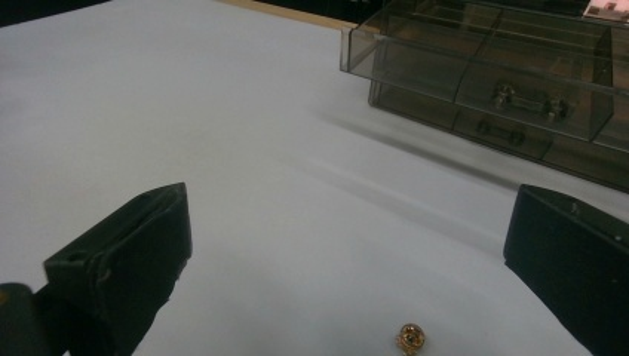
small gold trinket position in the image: (408, 337)
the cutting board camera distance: not in this picture
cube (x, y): not in frame
